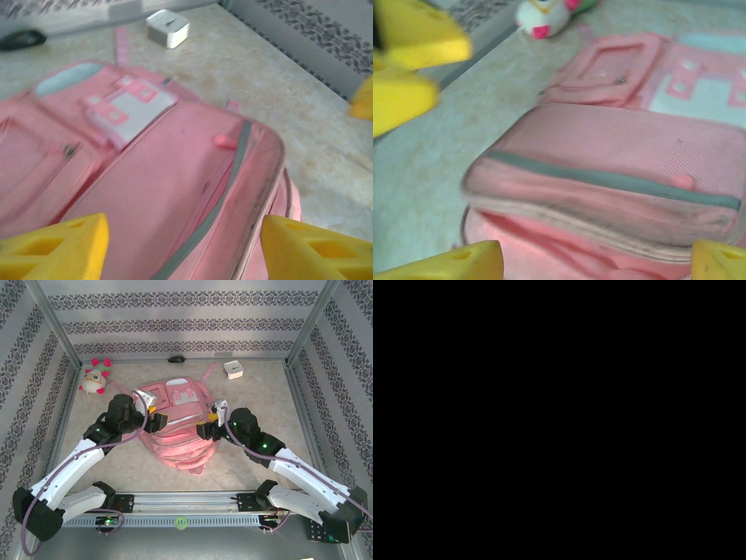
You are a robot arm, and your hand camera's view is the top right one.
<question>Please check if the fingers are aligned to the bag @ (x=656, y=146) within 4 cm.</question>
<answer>No.</answer>
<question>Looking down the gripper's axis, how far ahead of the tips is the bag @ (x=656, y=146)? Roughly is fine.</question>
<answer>14 cm in the pointing direction.</answer>
